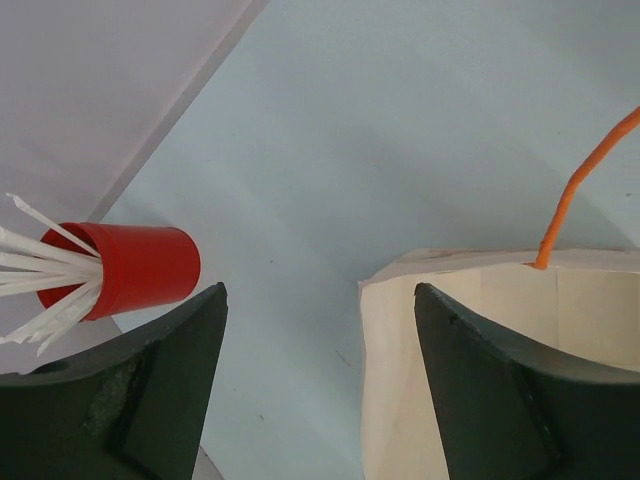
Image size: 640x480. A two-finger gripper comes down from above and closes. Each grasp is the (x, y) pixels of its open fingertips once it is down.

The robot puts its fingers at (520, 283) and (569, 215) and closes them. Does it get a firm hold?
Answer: Yes

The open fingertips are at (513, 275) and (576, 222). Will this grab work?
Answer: Yes

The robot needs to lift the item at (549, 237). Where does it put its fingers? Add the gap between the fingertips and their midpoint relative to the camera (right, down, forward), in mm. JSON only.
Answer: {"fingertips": [[516, 272], [573, 223]], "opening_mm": 62, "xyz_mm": [192, 5, 337]}

